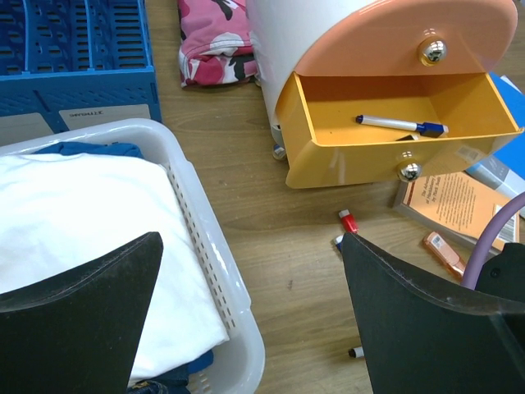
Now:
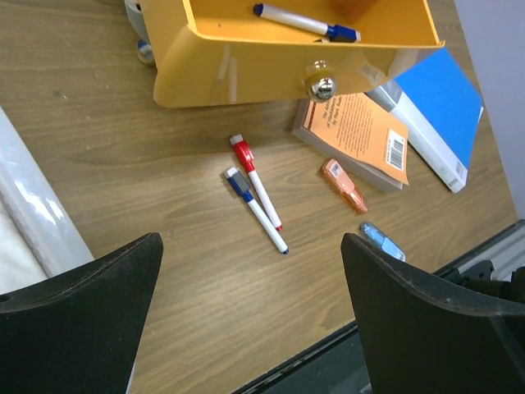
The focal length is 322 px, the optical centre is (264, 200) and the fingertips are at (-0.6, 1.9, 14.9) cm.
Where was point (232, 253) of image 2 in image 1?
[339, 307]
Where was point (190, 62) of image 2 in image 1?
[311, 160]
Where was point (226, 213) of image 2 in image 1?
[334, 273]
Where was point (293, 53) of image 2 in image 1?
[386, 149]
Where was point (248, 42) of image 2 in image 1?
[351, 145]
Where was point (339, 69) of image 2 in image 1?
[423, 157]
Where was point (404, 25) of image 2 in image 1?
[486, 118]
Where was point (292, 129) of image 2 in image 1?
[393, 205]
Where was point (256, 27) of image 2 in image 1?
[358, 131]
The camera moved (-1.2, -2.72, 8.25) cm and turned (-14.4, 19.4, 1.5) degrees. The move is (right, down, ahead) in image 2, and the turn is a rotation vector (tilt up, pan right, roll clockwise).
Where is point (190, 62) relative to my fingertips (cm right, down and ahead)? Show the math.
Same point in image 1: (311, 160)
Lens distortion: small, but the parallax is too slight for a reliable depth
Depth ≈ 16.9 cm
Right of the camera = (x - centre x) * depth / focal length = (190 - 264) * 16.9 / 322 = -3.9 cm
Down from the camera = (y - centre y) * depth / focal length = (62 - 200) * 16.9 / 322 = -7.2 cm
From the fingertips = (right, down, depth) - fingertips = (-3.9, -7.2, 16.9) - (-0.6, 1.9, 14.9) = (-3.3, -9.1, 2.0) cm
Between the fingers? no
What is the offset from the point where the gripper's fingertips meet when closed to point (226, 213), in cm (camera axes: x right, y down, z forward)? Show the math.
Same point in image 1: (334, 273)
Lens distortion: small
Without the rotation = (334, 273) rotated by (14.4, -19.4, -1.5) degrees = (224, 189)
Shift in y = 189 - 213 = -24 px
Pixels from centre = 189 - 200 = -11 px
Depth = (focal length * move down - pixels from centre * move ahead) / shift = (322 * (-2.72) - (-11) * 8.25) / (-24) = (-875.84 - (-90.75)) / (-24) = -785.09 / (-24) = 32.7 cm
Right of the camera = (x - centre x) * depth / focal length = (226 - 264) * 32.7 / 322 = -3.9 cm
Down from the camera = (y - centre y) * depth / focal length = (213 - 200) * 32.7 / 322 = 1.3 cm
From the fingertips = (right, down, depth) - fingertips = (-3.9, 1.3, 32.7) - (-0.6, 1.9, 14.9) = (-3.3, -0.6, 17.8) cm
Between the fingers? no
